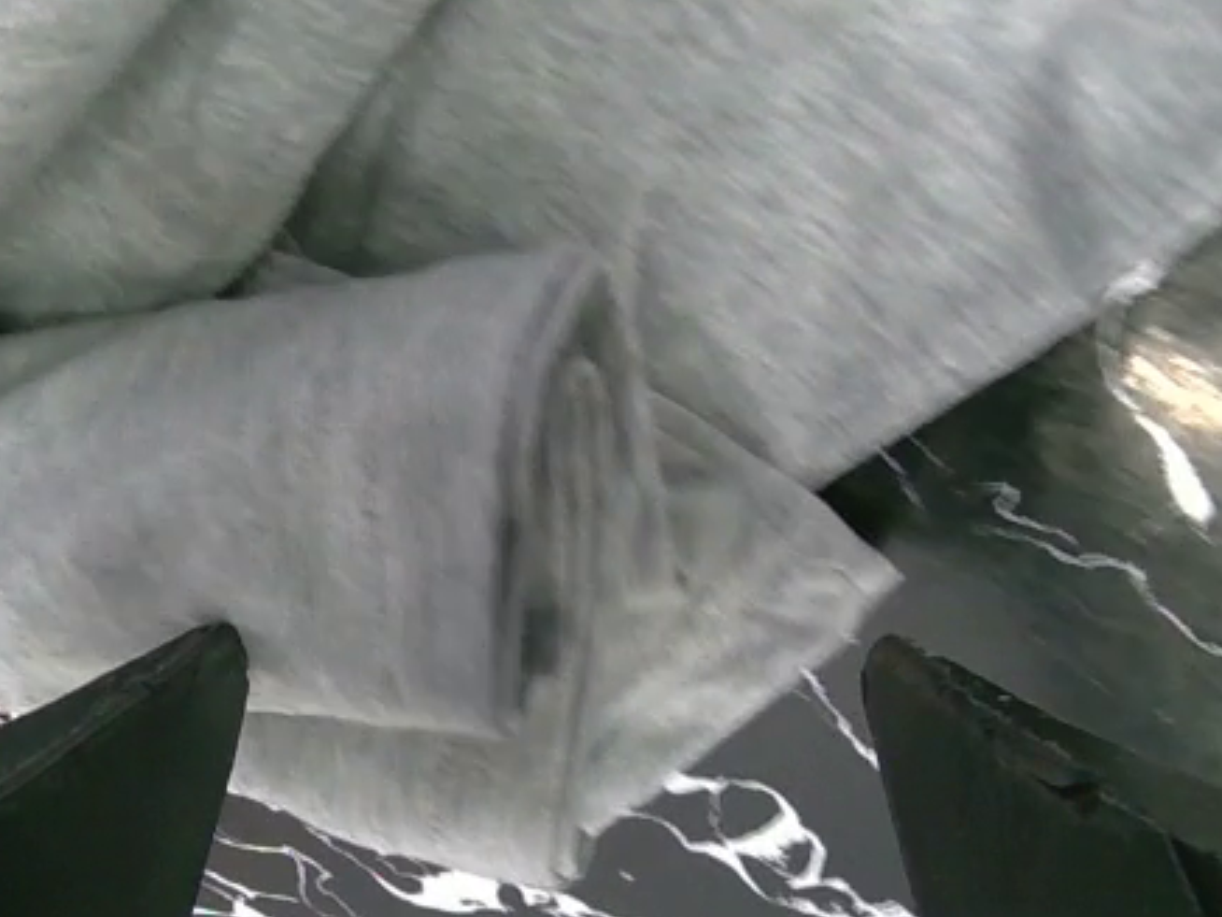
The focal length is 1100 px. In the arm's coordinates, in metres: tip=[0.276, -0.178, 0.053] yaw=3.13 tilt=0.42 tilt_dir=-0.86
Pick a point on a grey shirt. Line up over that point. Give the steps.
Grey shirt: at (340, 486)
Where the gripper would land: (553, 665)
Error right in the picture ~ -0.026 m
Error up in the picture ~ 0.027 m
Picture right, in the arm's axes = (cos(yaw), sin(yaw)) = (cos(3.13), sin(3.13)) = (-1.000, 0.012)
Picture up, in the arm's axes = (-sin(yaw), cos(yaw)) = (-0.012, -1.000)
Move = error right * picture right + error up * picture up = -0.026 * (-1.000, 0.012) + 0.027 * (-0.012, -1.000) = (0.026, -0.027) m
Target = tip + move = (0.276, -0.178) + (0.026, -0.027) = (0.302, -0.205) m
Distance to move = sqrt(0.026**2 + (-0.027)**2) = 0.037 m
Lined up already (within 0.02 m)? 0.037 >= 0.02, so no
